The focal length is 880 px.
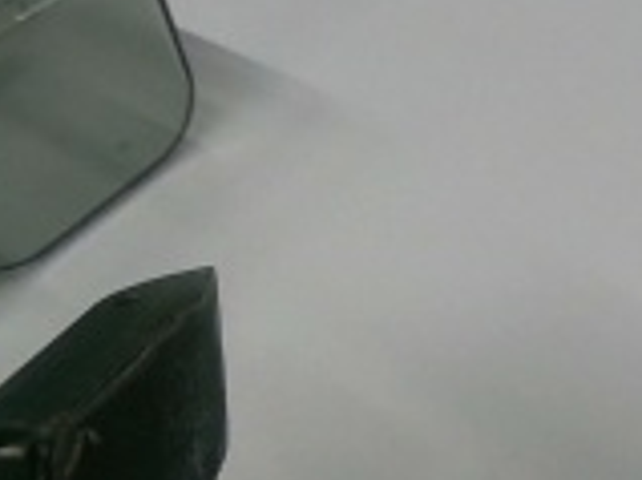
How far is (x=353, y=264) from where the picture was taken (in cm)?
16.7

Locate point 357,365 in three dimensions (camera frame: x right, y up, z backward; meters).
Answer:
(0.007, -0.022, -0.151)

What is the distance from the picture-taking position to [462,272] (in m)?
0.160

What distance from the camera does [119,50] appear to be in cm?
17.5

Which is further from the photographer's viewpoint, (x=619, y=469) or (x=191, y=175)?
(x=191, y=175)

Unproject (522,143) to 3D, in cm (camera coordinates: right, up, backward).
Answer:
(4.3, 2.0, -18.1)

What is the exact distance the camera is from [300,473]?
5.48 inches

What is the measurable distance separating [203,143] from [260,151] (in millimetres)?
14

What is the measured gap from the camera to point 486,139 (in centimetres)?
18.5

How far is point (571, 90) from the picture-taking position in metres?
0.191

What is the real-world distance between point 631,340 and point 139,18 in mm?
109

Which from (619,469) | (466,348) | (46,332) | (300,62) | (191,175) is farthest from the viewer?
(300,62)

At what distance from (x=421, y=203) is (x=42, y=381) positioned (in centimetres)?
11.1

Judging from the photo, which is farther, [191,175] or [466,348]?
[191,175]

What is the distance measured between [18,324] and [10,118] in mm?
38

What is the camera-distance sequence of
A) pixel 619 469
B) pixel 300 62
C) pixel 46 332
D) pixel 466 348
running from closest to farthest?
1. pixel 619 469
2. pixel 466 348
3. pixel 46 332
4. pixel 300 62

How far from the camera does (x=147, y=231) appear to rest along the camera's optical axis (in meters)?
0.185

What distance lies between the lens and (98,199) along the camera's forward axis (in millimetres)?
188

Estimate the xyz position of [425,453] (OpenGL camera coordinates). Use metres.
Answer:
(0.017, -0.034, -0.136)

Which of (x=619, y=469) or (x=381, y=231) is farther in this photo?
(x=381, y=231)

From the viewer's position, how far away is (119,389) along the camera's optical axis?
0.240 ft

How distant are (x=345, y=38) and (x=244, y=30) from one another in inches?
1.05
